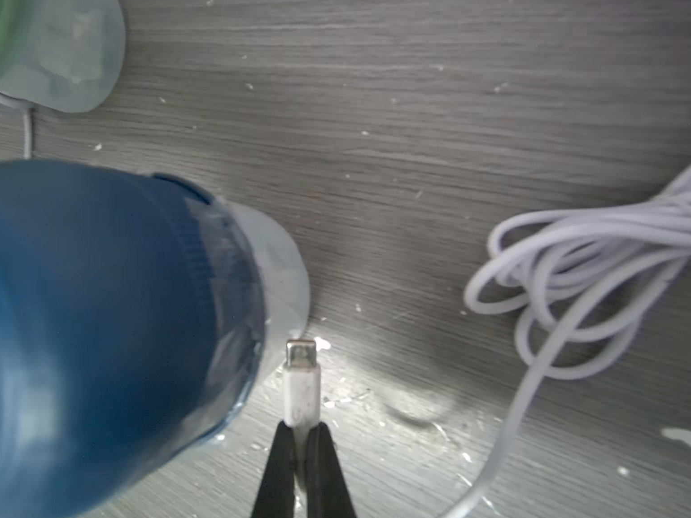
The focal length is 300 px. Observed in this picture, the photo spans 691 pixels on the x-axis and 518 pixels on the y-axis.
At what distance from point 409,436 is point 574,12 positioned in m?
0.169

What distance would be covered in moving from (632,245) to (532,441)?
0.077 meters

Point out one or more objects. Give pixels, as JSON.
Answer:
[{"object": "coiled cable", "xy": [597, 272]}, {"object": "white cable plug", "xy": [301, 385]}]

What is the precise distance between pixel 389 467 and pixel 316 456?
0.086m

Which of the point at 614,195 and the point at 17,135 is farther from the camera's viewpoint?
the point at 17,135

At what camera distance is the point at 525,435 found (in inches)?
5.06

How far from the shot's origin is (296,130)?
0.150 metres

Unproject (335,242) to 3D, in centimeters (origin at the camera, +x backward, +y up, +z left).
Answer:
(-14.7, 0.7, 0.6)

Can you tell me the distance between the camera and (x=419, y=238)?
0.137 meters

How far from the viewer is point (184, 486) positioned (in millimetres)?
177

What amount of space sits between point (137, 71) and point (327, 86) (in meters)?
0.130

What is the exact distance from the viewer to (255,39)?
15.5cm

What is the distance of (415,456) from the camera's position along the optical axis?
0.458ft

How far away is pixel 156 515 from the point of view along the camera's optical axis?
0.604 ft

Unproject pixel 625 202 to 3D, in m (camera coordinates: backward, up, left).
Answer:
(-0.119, 0.018, -0.098)

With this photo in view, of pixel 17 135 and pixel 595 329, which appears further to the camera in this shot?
pixel 17 135

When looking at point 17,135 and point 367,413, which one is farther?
point 17,135

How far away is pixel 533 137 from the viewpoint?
125mm
